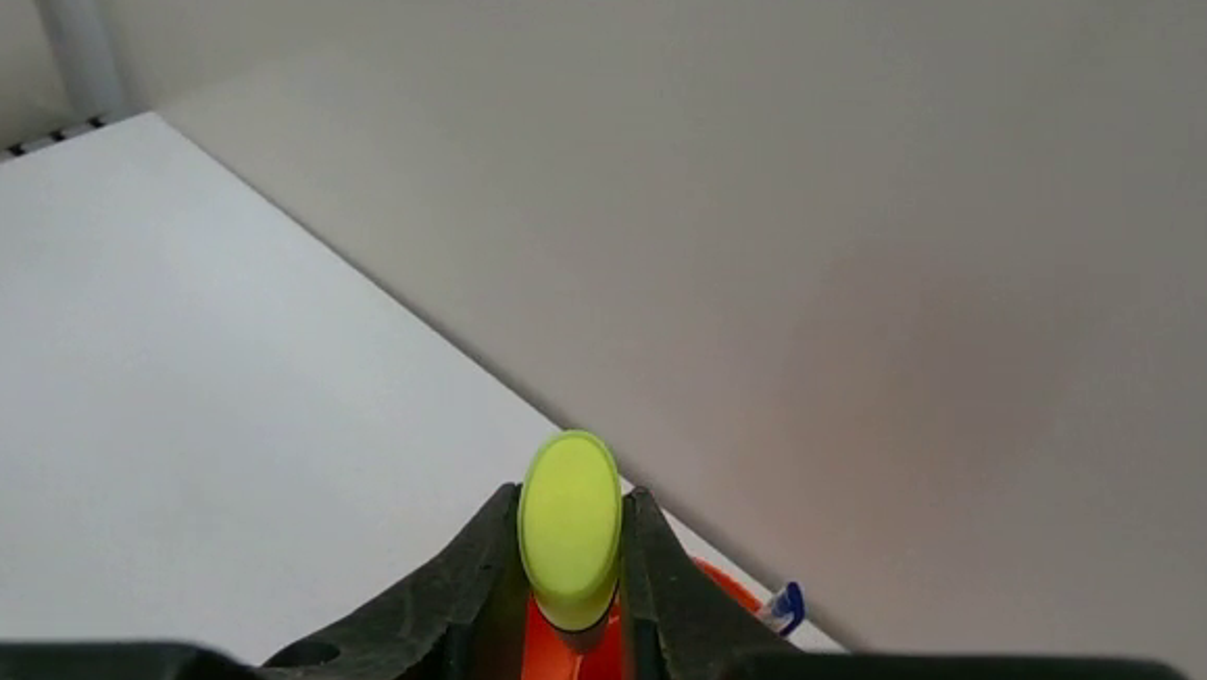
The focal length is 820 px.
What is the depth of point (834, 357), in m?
0.348
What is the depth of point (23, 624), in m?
0.371
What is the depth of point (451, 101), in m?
0.407
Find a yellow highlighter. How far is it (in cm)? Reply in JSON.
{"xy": [574, 520], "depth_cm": 12.1}
